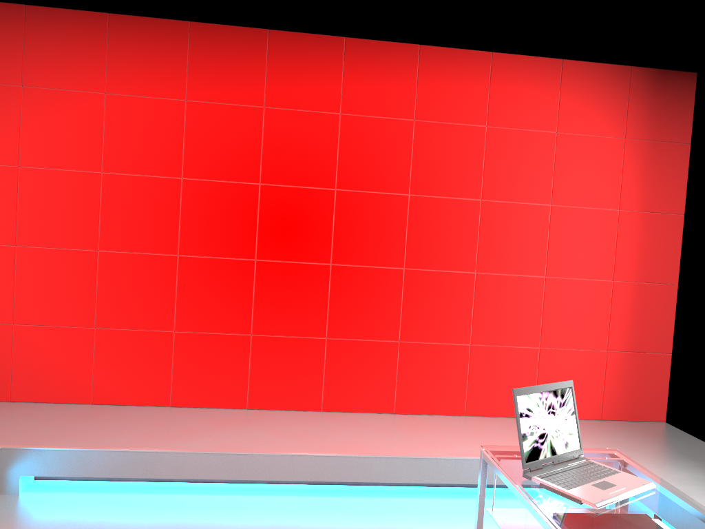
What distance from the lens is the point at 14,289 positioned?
3.87m

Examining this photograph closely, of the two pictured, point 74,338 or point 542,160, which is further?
point 542,160

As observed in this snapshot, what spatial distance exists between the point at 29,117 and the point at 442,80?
2.66m

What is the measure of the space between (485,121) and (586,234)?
107cm

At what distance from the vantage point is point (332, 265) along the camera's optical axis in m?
4.09

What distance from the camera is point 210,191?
3.97 m

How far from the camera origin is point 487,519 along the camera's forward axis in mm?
3241

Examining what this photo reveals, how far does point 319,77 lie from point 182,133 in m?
0.96

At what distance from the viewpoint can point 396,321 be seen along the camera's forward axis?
4.16 meters

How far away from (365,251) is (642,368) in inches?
85.5

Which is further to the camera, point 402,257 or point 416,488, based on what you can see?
point 402,257

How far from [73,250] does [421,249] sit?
226 cm

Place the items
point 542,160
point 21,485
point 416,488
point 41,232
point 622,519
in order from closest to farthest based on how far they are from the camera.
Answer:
point 622,519, point 21,485, point 416,488, point 41,232, point 542,160

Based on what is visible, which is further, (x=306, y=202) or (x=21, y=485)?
(x=306, y=202)

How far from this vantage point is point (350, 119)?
4048mm

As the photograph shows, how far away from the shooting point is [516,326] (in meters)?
4.25

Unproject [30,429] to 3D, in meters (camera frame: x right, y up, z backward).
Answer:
(-1.81, -0.93, -3.43)

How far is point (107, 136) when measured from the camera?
12.7 ft

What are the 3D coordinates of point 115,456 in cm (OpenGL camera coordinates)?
(-125, -101, -321)

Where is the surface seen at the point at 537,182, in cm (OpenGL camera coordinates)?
(128, 56, -421)

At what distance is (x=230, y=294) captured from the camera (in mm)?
4021

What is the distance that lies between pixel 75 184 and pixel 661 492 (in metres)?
3.58

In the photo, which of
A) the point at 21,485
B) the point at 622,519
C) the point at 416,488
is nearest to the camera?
the point at 622,519
